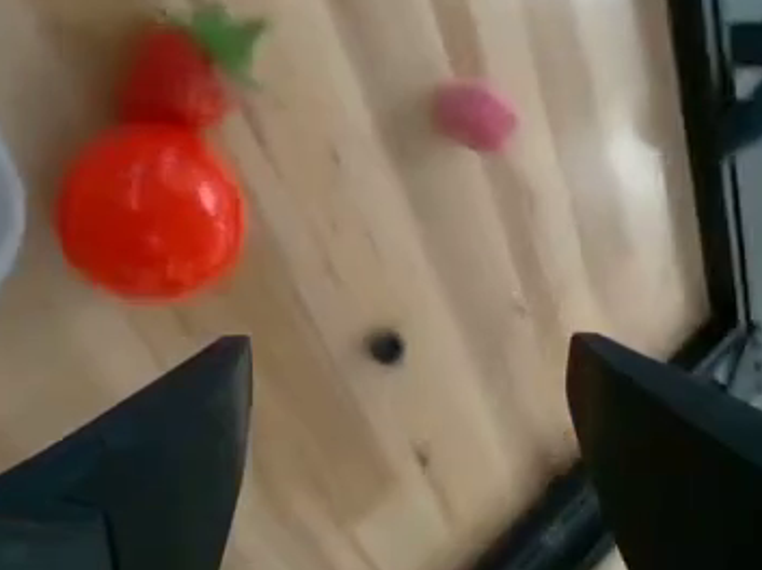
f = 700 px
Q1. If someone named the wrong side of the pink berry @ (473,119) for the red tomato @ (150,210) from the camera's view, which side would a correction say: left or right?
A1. left

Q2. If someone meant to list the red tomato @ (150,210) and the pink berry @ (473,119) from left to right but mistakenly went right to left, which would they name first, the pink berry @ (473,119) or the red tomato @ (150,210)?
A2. the pink berry

